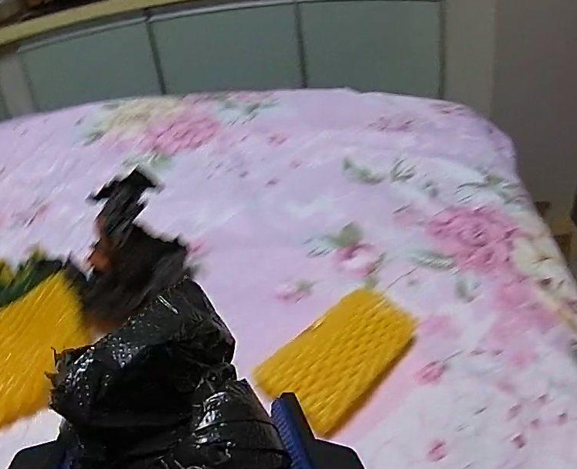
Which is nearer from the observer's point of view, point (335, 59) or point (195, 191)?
point (195, 191)

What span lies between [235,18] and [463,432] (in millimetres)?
1106

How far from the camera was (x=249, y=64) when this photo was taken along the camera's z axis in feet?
3.804

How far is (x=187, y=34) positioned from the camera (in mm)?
1098

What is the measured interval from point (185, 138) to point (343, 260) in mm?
233

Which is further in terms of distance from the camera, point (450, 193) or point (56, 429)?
point (450, 193)

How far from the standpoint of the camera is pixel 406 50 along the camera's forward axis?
116.5 centimetres

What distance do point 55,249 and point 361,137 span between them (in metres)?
0.282

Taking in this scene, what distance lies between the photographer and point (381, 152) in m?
0.410

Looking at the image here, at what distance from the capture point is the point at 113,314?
245 mm

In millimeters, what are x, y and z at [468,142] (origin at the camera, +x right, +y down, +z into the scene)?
(176, -90, 432)

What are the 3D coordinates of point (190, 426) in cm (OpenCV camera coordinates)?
(-2.0, 4.0, 9.2)

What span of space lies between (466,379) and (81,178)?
1.184ft

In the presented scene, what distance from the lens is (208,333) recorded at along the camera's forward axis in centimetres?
10.4

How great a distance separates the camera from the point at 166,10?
106.2cm

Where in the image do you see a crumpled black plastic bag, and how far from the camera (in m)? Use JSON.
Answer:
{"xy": [175, 411], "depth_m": 0.097}

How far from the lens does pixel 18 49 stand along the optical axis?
105.1 cm

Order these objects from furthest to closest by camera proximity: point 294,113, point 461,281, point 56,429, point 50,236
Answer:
point 294,113, point 50,236, point 461,281, point 56,429
